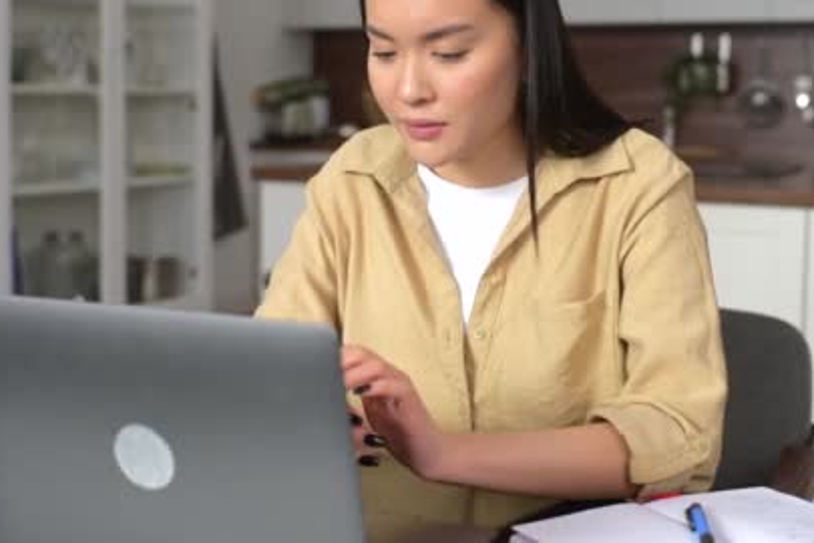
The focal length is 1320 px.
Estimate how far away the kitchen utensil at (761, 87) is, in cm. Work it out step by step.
Endpoints: (756, 49), (780, 122)
True size ≈ 29.5 cm
Apparent size = sqrt((780 - 756)^2 + (122 - 49)^2) = 77 px
Distance = focal length * true size / apparent size = 1320 * 29.5 / 77 = 505.7 cm
